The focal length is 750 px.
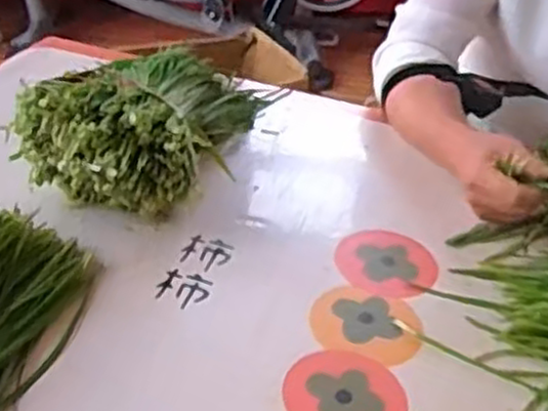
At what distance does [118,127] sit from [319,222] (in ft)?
0.746

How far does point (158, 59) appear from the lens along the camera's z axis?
2.841ft

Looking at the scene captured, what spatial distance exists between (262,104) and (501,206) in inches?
13.62

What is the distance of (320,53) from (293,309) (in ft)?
6.689

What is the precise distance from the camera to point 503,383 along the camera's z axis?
0.615 meters

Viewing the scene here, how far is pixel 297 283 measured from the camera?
692 mm

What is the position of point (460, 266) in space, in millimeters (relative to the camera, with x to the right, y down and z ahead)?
(171, 60, 736)

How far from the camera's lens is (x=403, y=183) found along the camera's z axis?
863mm

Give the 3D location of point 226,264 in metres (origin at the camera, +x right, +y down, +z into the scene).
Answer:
(-0.045, 0.056, 0.707)

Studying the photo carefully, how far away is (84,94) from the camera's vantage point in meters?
0.692

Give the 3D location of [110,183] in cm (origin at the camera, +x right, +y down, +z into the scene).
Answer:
(-15.1, -2.0, 68.2)

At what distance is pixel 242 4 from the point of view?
2.611 m

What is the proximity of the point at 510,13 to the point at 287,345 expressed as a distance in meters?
0.558

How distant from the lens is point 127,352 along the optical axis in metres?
0.601

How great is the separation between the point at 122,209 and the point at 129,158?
0.084 m

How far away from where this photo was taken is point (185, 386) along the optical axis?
0.582 m

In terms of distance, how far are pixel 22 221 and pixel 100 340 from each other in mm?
137

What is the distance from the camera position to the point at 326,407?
580 mm
